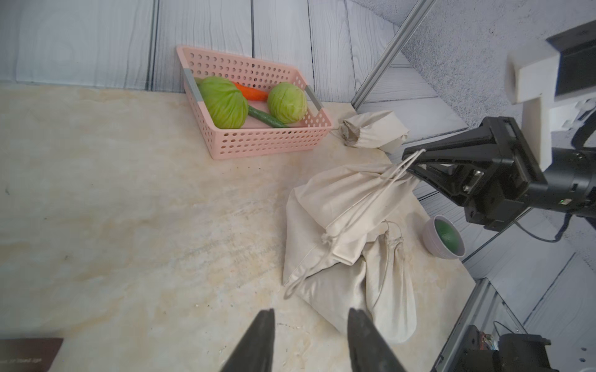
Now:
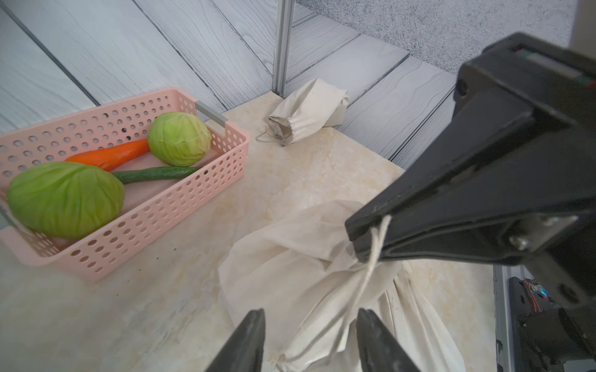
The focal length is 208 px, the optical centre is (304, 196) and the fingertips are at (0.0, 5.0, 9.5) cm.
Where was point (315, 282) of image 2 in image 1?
[371, 186]
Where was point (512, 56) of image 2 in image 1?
[502, 123]
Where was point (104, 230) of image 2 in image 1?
[234, 131]
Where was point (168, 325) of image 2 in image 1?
[245, 206]
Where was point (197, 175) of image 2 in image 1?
[289, 131]
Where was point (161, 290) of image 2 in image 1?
[246, 186]
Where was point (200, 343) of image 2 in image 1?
[259, 227]
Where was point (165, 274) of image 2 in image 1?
[250, 179]
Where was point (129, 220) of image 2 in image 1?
[246, 134]
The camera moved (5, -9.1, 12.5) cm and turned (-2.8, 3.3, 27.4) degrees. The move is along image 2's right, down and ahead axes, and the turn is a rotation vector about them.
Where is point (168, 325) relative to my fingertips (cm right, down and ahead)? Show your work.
In image 1: (245, 206)
Lens distortion: small, but non-square pixels can throw off triangulation
Estimated depth ≈ 24.9 cm
Right of the camera ≈ -16.5 cm
Down from the camera ≈ 14.4 cm
Offset = (right, down, depth) − fingertips = (-16.5, 14.4, 24.9) − (0.0, 5.0, 9.5) = (-16.5, 9.4, 15.4) cm
Would closing now pinch that exact spot? no
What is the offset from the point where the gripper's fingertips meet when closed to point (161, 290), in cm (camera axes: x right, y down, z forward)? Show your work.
In image 1: (246, 186)
Lens distortion: small, but non-square pixels can throw off triangulation
Estimated depth ≈ 26.7 cm
Right of the camera ≈ -18.5 cm
Down from the camera ≈ 11.3 cm
Offset = (right, down, depth) − fingertips = (-18.5, 11.3, 26.7) − (0.0, 5.0, 9.5) = (-18.5, 6.3, 17.2) cm
Would closing now pinch that exact spot? no
